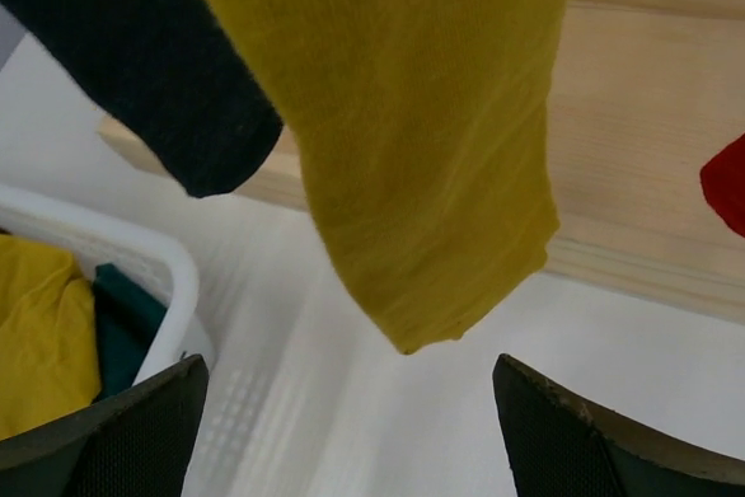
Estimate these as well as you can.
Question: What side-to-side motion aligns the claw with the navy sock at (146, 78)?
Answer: 69 mm to the left to line up with the navy sock at (146, 78).

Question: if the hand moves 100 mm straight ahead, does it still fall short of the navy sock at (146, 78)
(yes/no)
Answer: no

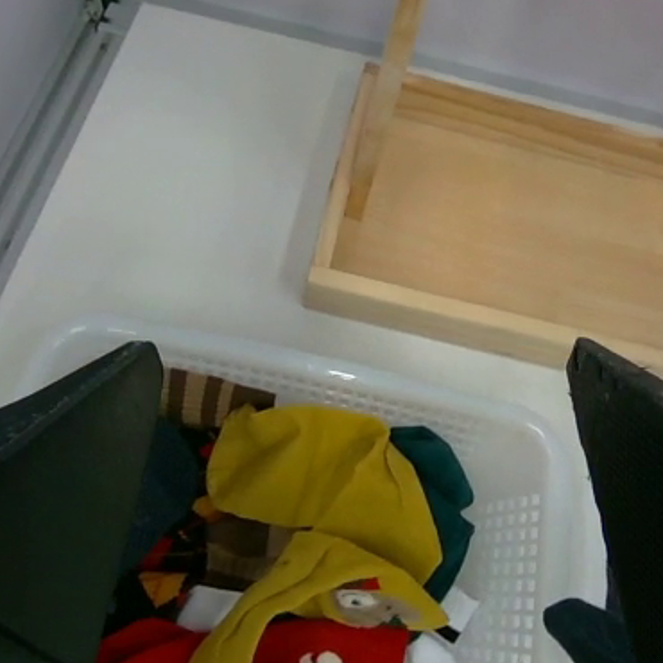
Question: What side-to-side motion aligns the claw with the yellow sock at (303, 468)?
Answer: 34 mm to the left to line up with the yellow sock at (303, 468).

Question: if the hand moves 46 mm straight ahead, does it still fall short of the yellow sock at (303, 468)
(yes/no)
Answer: yes

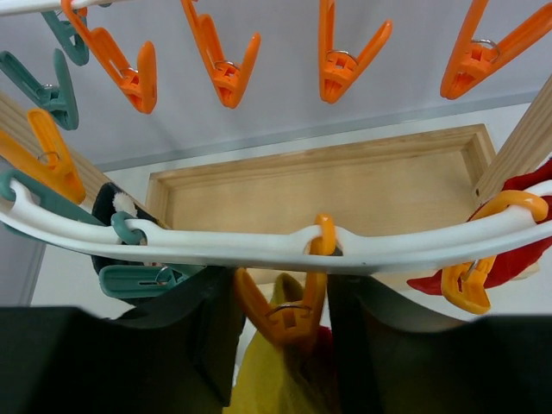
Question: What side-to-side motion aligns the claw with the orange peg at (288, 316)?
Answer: 2 mm to the right to line up with the orange peg at (288, 316).

